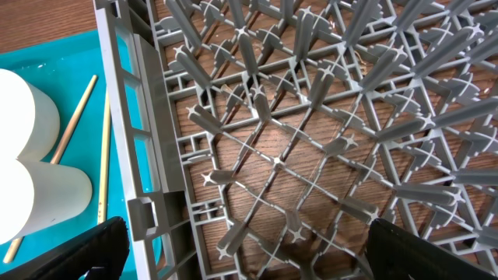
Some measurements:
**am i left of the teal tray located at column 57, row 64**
No.

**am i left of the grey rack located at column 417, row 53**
Yes.

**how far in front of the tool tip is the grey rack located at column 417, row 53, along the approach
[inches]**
The approach-axis offset between the TCP and the grey rack located at column 417, row 53 is 7.8 inches.

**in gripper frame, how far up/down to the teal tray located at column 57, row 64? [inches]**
The up/down offset of the teal tray located at column 57, row 64 from the tool axis, in the gripper frame, is 0.9 inches up.

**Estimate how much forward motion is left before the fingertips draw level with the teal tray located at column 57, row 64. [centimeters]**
For the fingertips to be even with the teal tray located at column 57, row 64, the arm must advance 26.5 centimeters.

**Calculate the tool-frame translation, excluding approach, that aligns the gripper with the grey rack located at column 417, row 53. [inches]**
To line the gripper up with the grey rack located at column 417, row 53 in its own frame, it should move 6.8 inches right and 1.8 inches up.

